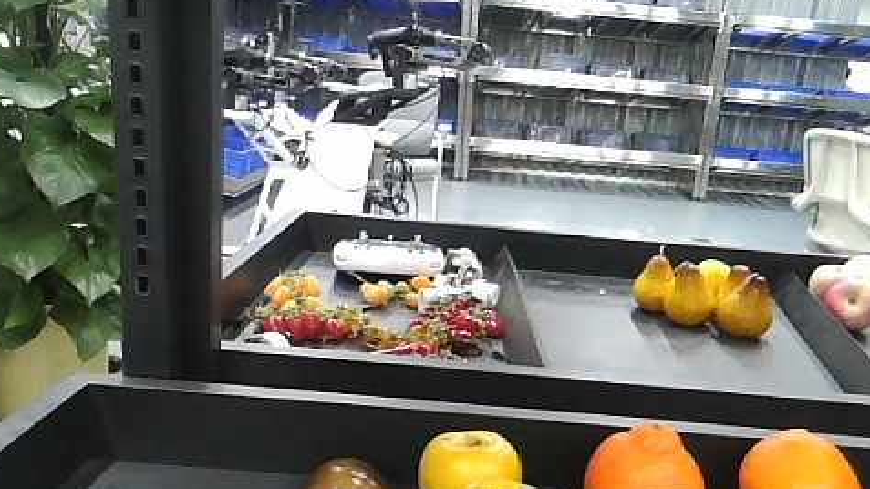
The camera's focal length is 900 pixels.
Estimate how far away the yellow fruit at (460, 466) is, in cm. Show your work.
True size ≈ 8.5 cm
Endpoints: (418, 486), (509, 443)
Size in the image = √((509 − 418)² + (486 − 443)²) = 101 px
Distance from the camera = focal length × true size ÷ size in the image = 900 × 8.5 ÷ 101 = 75.7 cm
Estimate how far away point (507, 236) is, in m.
1.634
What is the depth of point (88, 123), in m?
1.633
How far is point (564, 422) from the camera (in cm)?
80.6
